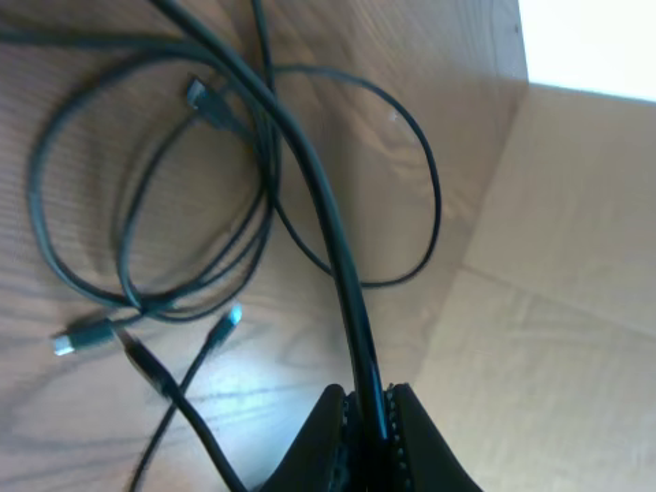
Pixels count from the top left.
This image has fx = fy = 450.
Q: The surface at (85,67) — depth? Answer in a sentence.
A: It's roughly 19.8 centimeters from the lens.
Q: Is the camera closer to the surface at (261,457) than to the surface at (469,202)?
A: Yes
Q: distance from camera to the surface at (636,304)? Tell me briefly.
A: 75.7 centimeters from the camera.
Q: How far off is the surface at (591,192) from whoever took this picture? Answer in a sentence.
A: The surface at (591,192) sits about 82.1 centimeters away.
